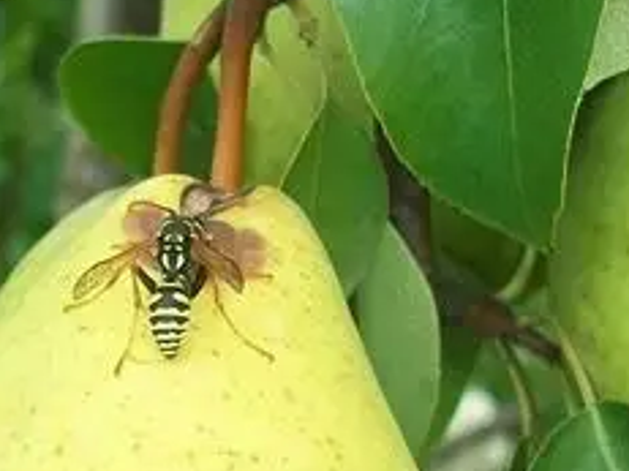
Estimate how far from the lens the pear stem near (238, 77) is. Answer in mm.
362 millimeters
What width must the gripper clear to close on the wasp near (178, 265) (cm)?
2.2 centimeters
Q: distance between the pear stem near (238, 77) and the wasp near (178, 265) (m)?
0.029 meters
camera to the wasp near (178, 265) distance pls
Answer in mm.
344 millimeters
